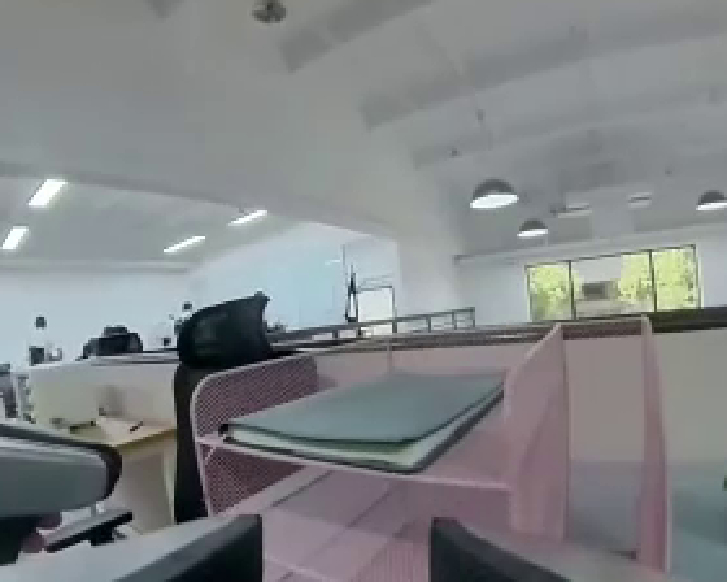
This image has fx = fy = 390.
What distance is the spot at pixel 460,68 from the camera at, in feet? 11.9 feet
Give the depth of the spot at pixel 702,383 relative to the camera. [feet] 1.8 feet
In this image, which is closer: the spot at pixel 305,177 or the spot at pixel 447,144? the spot at pixel 305,177
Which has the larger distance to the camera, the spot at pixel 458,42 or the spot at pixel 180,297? the spot at pixel 180,297
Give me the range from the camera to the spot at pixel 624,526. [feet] 1.3 feet
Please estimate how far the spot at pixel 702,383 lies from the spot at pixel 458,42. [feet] 12.3 feet
